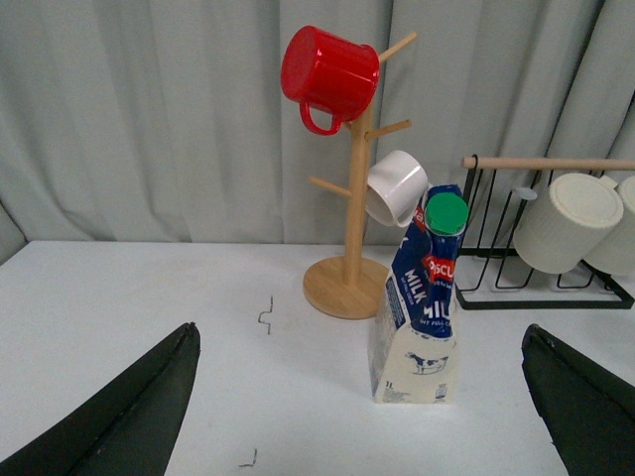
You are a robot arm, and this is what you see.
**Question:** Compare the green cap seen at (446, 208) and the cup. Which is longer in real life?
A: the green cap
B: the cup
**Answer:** B

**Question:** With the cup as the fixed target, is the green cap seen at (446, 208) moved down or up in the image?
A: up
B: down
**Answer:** A

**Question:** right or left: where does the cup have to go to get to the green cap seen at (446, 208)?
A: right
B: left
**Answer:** A

